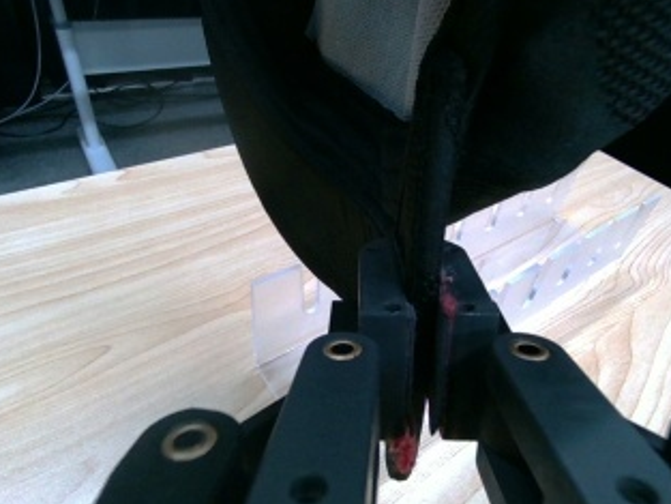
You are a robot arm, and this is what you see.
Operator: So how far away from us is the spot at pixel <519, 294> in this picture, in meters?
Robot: About 0.266 meters
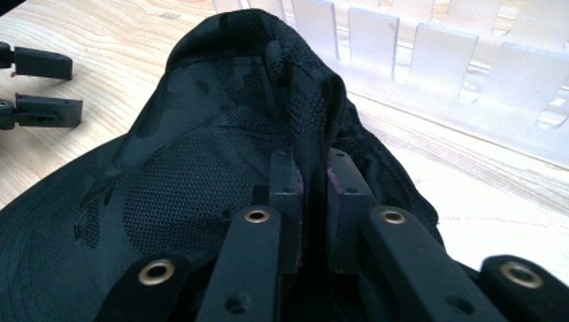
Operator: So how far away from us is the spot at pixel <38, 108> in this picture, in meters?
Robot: About 0.216 meters
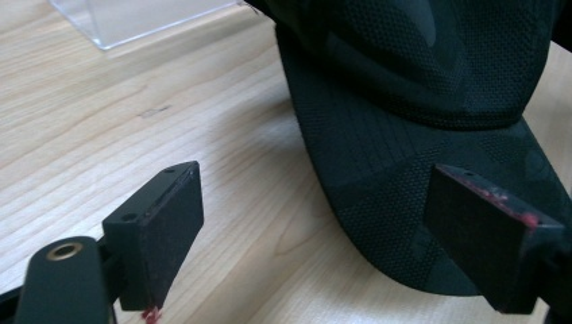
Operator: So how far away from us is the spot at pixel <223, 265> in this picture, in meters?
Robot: About 0.141 meters
